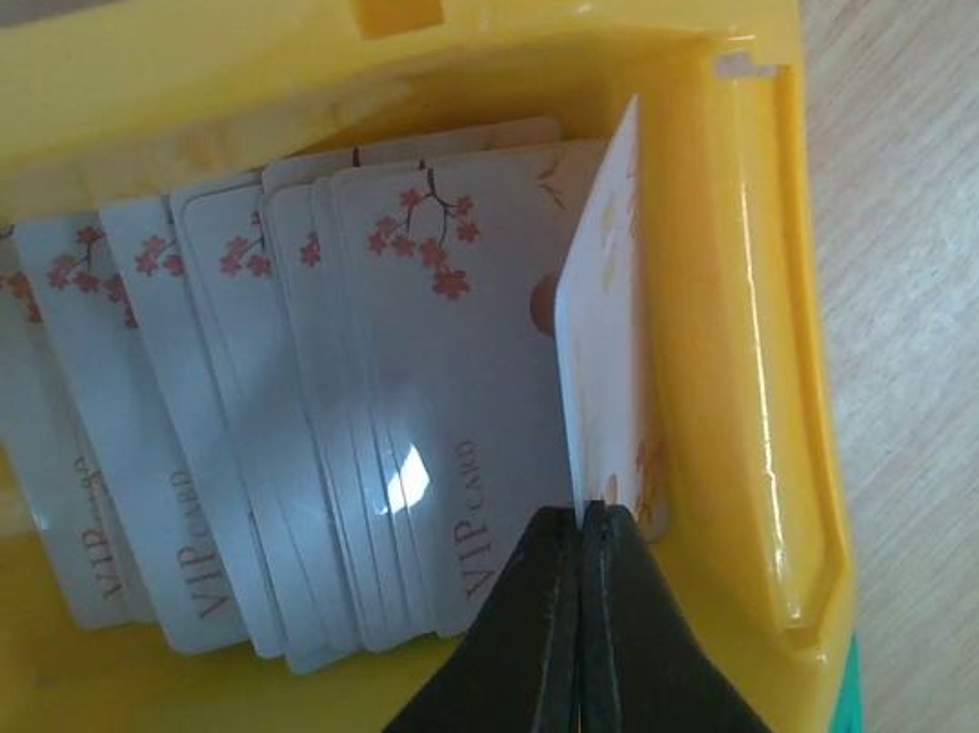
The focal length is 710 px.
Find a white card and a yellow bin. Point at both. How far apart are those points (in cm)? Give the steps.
White card: at (79, 288), depth ≈ 11.5 cm
Yellow bin: at (475, 19), depth ≈ 6.2 cm
Difference across the image ≈ 7.6 cm
Depth difference = 11.5 - 6.2 = 5.3 cm
Total distance = √(difference across the image² + depth difference²) = √(7.6² + 5.3²) = 9.3 cm
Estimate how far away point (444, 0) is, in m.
0.061
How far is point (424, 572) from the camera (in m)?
0.130
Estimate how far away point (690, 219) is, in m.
0.105
